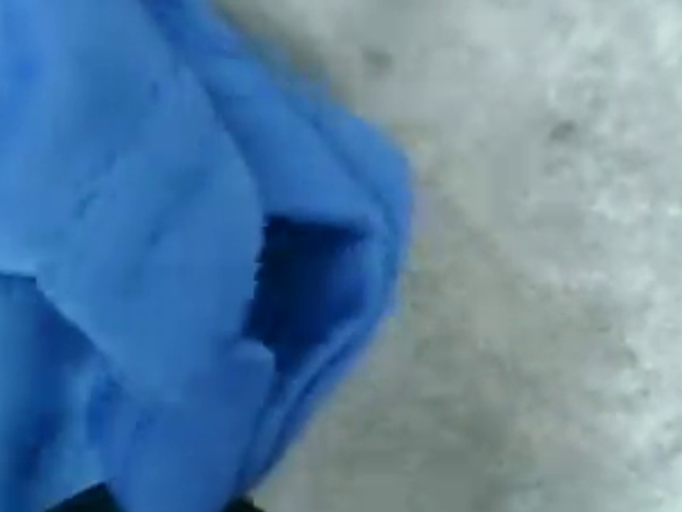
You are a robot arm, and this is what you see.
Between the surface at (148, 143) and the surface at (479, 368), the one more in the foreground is the surface at (148, 143).
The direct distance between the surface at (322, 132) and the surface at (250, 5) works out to 2cm.
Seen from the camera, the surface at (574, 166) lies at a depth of 15cm.
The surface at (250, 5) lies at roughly 13cm from the camera.
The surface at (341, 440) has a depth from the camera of 16cm.
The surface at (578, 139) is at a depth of 14cm.
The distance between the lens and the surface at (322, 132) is 13cm.
